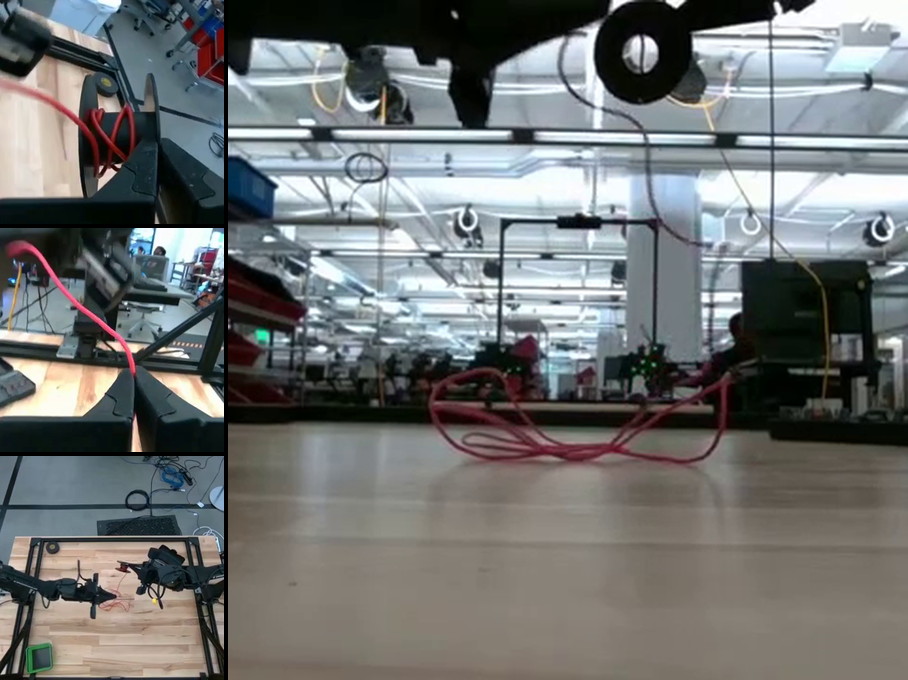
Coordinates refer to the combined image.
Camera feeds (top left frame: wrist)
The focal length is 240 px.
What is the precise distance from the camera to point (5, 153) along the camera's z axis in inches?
15.95

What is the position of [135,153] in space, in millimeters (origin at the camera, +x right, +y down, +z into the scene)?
(8, 14, 85)

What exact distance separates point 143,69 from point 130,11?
1268 mm

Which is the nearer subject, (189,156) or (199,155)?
(189,156)

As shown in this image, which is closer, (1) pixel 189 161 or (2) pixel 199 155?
(1) pixel 189 161

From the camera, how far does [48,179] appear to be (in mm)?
414

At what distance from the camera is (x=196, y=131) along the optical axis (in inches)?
99.33

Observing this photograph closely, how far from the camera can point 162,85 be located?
9.122 ft

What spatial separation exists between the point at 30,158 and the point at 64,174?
63 millimetres

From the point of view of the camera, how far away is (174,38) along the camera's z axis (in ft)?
13.677

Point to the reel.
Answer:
(119,137)

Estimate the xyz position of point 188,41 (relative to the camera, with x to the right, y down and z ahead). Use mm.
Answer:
(1175, -1081, 3607)

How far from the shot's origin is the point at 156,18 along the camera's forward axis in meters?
4.064

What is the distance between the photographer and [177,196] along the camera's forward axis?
0.237 feet

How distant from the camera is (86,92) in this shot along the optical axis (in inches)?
4.93

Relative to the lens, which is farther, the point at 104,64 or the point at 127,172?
the point at 104,64

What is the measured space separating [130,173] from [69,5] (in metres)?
1.750

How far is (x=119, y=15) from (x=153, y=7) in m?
0.522
